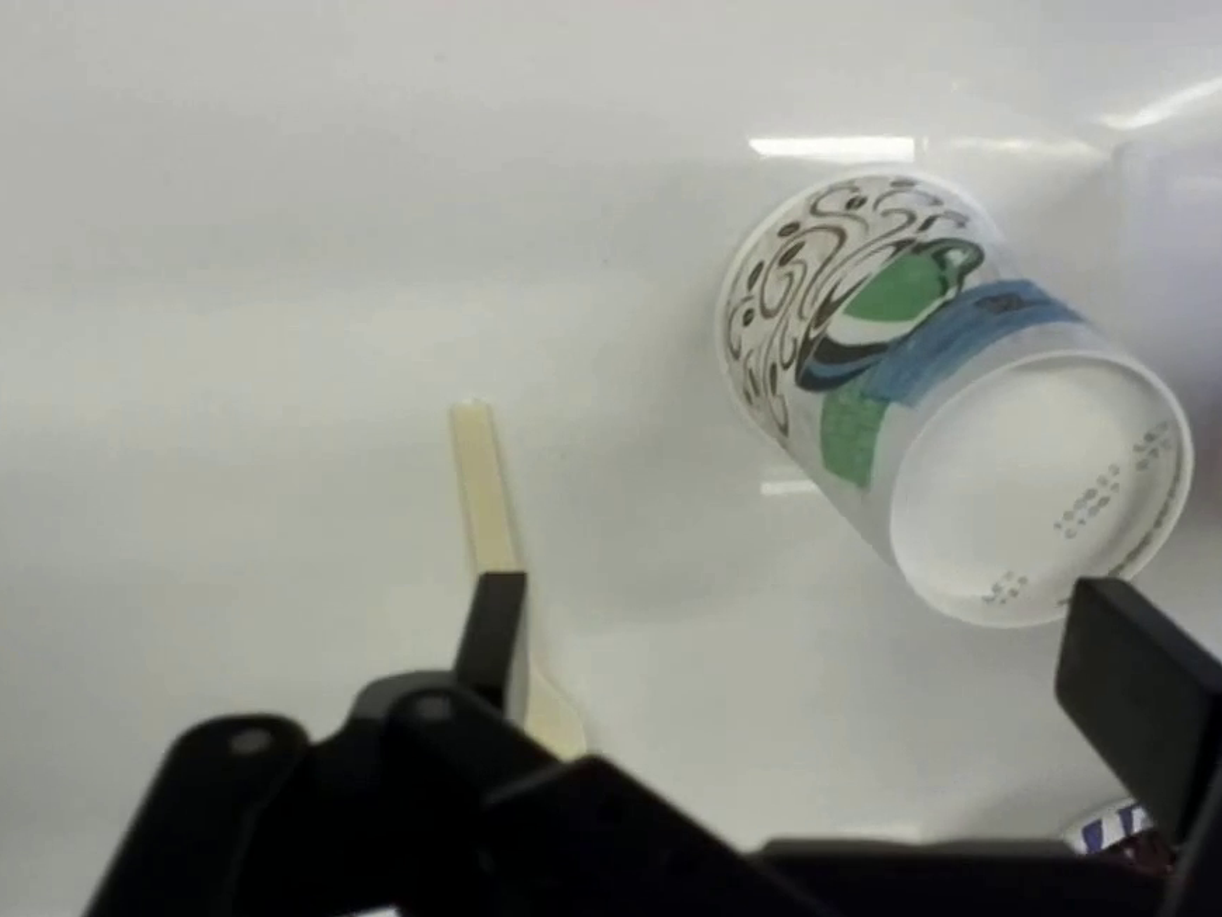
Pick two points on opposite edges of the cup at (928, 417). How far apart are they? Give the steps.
Real size ~ 5.9 cm
Edges: (836, 506), (1053, 298)
Size in the image = sqrt((1053 - 836)**2 + (506 - 298)**2) = 301 px
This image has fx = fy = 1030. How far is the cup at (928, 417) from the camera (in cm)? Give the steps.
Distance from the camera = focal length * real size / size in the image = 1030 * 5.9 / 301 = 20.2 cm
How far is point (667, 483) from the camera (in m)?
0.320
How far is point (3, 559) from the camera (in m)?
0.316
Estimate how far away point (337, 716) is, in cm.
35.1
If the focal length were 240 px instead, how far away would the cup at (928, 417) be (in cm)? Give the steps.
Distance from the camera = focal length * real size / size in the image = 240 * 5.9 / 301 = 4.7 cm
